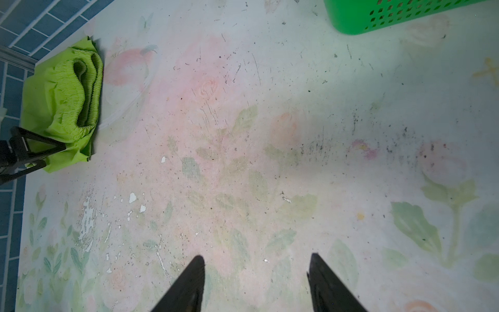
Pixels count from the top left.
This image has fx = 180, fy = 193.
The basket near (378, 16) is located 0.242 m from the end effector's fingertips.
